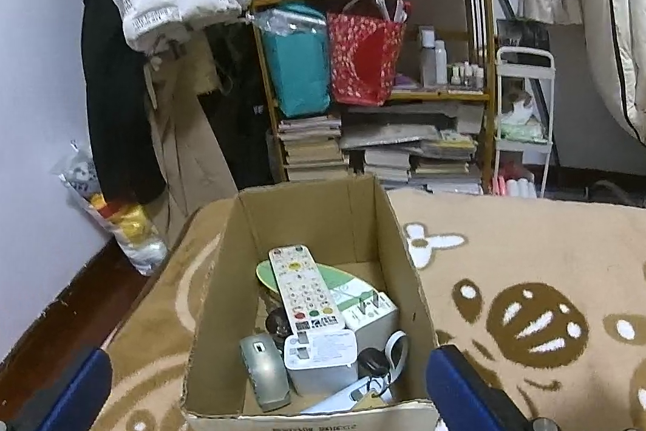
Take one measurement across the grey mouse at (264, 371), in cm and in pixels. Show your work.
Physical span ≈ 2.7 cm
Edge pixels: (248, 377), (284, 365)
Apparent span = sqrt((284 - 248)^2 + (377 - 365)^2) = 38 px
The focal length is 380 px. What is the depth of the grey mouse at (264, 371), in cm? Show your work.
Depth = focal length * physical span / apparent span = 380 * 2.7 / 38 = 27.0 cm
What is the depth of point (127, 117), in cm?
92.1
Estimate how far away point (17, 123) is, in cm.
85.1
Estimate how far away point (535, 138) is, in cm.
88.4
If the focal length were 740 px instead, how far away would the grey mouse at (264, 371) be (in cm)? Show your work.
Depth = focal length * physical span / apparent span = 740 * 2.7 / 38 = 52.6 cm
